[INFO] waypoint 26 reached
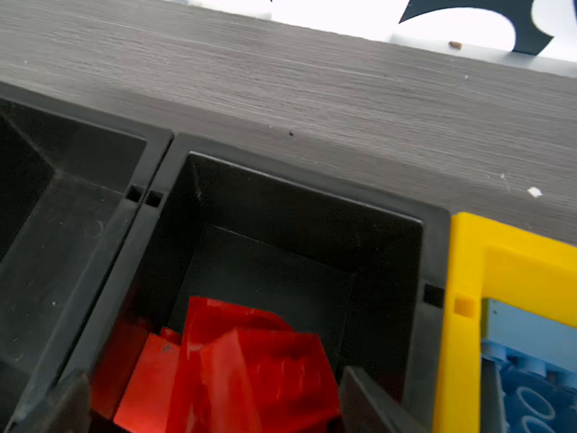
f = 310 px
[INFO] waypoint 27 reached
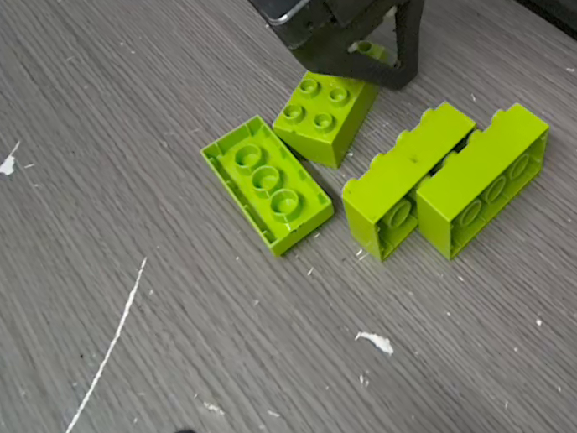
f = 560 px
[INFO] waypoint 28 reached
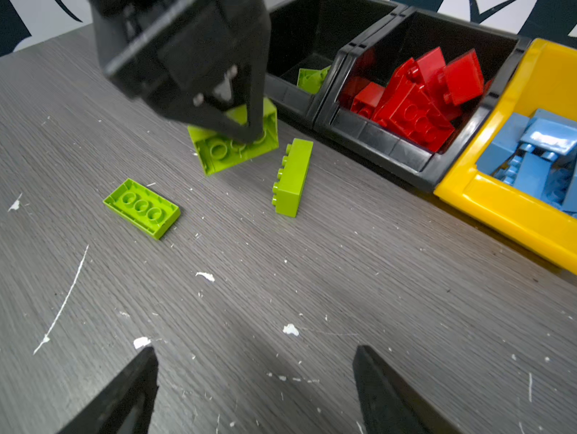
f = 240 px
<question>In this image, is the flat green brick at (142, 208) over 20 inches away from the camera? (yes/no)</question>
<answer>No</answer>
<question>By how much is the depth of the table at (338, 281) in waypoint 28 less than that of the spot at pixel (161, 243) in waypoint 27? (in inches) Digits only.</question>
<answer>3.2</answer>
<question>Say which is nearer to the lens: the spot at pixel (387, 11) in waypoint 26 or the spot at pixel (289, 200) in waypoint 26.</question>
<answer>spot at pixel (289, 200) in waypoint 26</answer>
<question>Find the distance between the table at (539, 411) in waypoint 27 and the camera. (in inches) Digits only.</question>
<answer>8.1</answer>
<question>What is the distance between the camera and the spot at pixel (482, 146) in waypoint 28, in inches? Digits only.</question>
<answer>8.0</answer>
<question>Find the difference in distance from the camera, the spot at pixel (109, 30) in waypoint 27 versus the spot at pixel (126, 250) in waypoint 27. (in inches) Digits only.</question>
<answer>3.2</answer>
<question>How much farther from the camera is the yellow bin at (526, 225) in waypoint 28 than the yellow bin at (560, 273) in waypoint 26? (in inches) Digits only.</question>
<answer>2.2</answer>
